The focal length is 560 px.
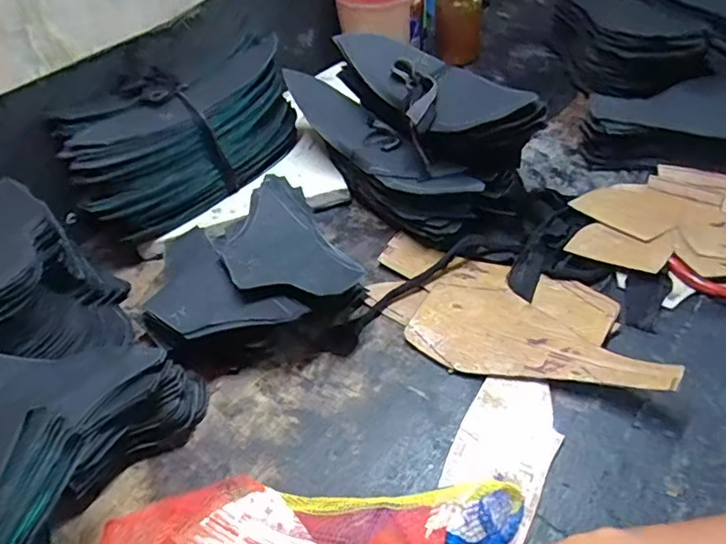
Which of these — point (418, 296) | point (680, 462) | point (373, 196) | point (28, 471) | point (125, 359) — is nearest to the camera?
point (28, 471)

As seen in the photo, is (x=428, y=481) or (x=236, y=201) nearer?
(x=428, y=481)

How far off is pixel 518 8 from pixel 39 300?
0.82m

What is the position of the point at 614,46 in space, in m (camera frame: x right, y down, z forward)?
(0.289, -0.260, 0.636)

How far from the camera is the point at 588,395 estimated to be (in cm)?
41.0

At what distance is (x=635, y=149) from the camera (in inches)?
22.76

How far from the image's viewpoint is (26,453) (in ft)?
1.02

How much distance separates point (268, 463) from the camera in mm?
402

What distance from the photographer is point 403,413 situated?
1.378ft

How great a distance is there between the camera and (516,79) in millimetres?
772

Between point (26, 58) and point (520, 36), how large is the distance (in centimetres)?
64.2

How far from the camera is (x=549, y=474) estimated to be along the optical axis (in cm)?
37.3

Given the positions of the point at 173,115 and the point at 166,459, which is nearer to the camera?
the point at 166,459

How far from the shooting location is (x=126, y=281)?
54.5cm

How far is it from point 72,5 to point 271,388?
1.400 ft

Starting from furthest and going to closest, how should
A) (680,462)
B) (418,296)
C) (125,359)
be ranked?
1. (418,296)
2. (125,359)
3. (680,462)

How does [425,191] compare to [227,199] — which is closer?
[425,191]

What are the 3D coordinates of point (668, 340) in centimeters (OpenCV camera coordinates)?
(24.1, 5.4, 43.5)

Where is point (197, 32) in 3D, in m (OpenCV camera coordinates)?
(-0.189, -0.274, 0.639)

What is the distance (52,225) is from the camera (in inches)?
18.58

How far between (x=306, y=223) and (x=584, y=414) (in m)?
0.28

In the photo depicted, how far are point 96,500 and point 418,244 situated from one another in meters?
0.34

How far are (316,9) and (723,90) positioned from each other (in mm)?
495
